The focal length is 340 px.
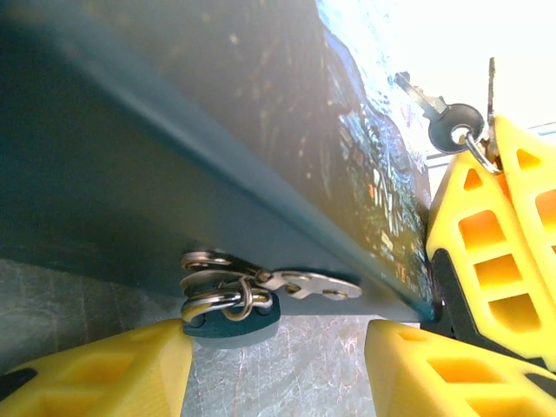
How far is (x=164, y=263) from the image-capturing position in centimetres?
7.5

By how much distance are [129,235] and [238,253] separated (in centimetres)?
2.0

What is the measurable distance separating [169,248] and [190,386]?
0.070 metres

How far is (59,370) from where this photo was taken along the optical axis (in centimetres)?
6.4

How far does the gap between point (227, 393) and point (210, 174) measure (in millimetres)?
112

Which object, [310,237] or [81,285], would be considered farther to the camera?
[81,285]

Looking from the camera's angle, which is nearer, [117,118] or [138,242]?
[117,118]

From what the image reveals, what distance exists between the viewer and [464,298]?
0.095 m

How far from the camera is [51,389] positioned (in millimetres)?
58

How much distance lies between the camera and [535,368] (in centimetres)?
6.5

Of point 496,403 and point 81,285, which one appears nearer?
point 496,403

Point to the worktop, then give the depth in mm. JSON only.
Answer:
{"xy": [78, 300], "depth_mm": 86}

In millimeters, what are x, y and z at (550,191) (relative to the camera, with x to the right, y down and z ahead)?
(71, -5, 87)

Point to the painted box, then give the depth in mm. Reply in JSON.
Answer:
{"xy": [217, 130], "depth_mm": 39}

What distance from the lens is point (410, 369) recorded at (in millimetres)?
66

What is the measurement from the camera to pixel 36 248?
6.9 centimetres

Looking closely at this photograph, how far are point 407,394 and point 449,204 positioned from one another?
0.055 metres

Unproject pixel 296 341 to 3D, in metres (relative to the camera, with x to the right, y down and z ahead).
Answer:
(0.012, 0.068, 0.176)

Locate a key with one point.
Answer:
(439, 109)

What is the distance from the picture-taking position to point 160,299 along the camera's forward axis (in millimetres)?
107
